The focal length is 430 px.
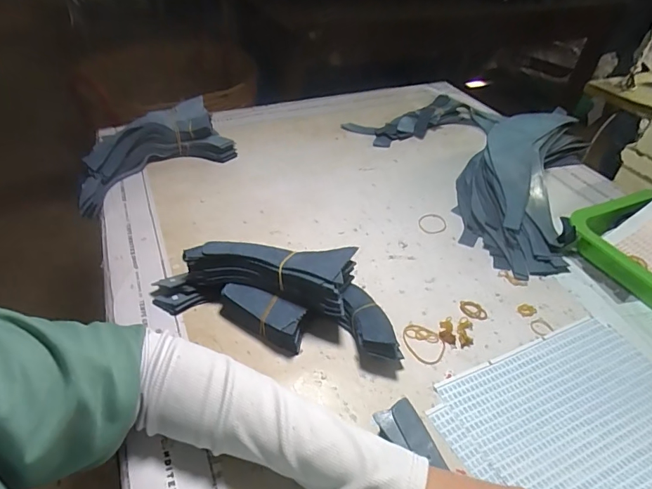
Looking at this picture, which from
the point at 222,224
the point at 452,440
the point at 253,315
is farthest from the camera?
the point at 222,224

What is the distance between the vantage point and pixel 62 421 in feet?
0.810

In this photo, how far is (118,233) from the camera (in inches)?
20.92

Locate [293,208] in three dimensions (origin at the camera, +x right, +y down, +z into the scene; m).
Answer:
(-0.046, -0.050, 0.593)

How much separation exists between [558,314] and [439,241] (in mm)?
155

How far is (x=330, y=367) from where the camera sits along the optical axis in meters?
0.408

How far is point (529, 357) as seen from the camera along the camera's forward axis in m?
0.435

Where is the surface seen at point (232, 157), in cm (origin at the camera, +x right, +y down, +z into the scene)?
(-14.9, -13.8, 67.6)

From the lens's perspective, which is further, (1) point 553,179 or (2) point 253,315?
(1) point 553,179

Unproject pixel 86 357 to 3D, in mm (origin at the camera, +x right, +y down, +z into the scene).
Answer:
(-157, 73, 271)

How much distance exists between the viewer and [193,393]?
31.2cm

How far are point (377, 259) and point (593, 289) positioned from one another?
24.2cm

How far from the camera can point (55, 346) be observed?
0.857 feet

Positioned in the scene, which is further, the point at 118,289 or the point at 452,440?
the point at 118,289

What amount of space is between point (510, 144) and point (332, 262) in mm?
377

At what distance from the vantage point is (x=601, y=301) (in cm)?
49.9

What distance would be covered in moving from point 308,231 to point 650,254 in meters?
0.397

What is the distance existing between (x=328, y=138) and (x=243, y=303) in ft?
1.376

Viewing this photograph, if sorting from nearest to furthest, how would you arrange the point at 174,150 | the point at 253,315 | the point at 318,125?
the point at 253,315 → the point at 174,150 → the point at 318,125

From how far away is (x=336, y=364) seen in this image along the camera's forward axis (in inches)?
16.14

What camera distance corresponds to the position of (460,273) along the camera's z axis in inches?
20.54

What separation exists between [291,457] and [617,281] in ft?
1.436
